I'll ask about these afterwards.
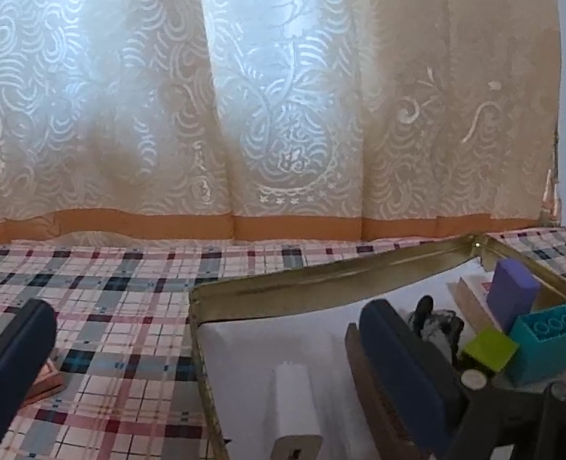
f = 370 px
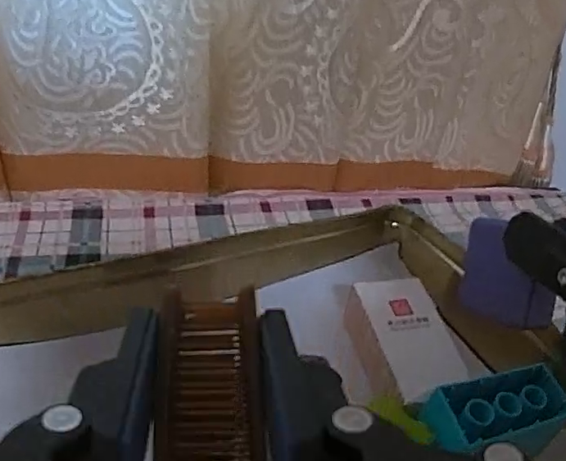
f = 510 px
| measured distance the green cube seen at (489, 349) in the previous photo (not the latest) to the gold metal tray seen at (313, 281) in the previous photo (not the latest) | 0.141 meters |
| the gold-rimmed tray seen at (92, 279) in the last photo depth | 0.213 meters |
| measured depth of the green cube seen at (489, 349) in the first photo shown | 0.202 meters |
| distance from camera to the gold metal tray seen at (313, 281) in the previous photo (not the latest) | 0.276 meters |
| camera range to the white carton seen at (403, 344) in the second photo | 0.229 meters |
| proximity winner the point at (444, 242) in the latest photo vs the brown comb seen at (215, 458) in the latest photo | the brown comb seen at (215, 458) in the latest photo |
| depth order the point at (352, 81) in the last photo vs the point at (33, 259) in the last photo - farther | the point at (352, 81) in the last photo |
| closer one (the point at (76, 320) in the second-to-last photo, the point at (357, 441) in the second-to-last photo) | the point at (357, 441) in the second-to-last photo |
